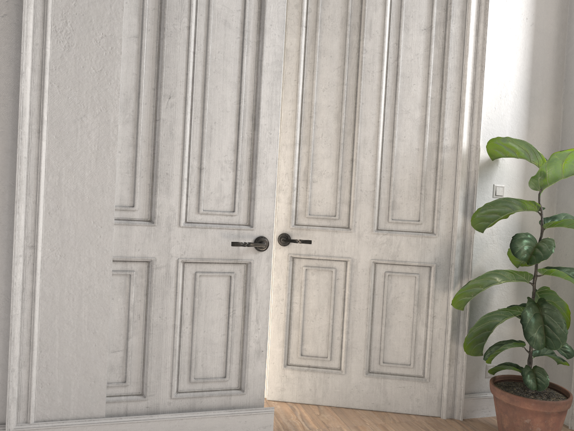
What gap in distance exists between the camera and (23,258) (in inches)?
87.5

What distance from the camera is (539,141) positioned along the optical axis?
3029mm

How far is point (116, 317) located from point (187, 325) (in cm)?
34

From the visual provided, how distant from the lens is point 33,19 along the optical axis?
220 cm

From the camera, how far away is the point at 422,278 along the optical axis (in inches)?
115

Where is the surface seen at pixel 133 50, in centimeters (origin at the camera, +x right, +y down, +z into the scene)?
(-73, -81, 237)

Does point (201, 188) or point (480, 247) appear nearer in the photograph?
point (201, 188)

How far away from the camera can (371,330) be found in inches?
117

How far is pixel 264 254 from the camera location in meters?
2.58

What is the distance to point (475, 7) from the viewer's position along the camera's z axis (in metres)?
2.85

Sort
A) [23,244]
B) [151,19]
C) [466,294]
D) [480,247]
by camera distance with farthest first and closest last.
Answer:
[480,247] > [466,294] > [151,19] > [23,244]

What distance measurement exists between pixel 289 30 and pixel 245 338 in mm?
1806

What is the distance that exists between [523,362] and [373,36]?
218 cm

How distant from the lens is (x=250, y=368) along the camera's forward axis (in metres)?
2.58

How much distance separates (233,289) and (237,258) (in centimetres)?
16

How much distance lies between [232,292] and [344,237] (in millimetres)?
792

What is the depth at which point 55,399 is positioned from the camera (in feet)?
7.54

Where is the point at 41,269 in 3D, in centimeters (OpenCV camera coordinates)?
(-112, 22, 226)

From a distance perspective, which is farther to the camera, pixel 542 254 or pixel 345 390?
pixel 345 390

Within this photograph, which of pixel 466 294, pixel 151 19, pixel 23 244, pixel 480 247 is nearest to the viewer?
pixel 23 244

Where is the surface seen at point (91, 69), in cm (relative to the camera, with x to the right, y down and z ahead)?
(-90, -69, 229)

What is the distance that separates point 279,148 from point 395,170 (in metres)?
0.71

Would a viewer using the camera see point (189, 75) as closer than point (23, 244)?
No
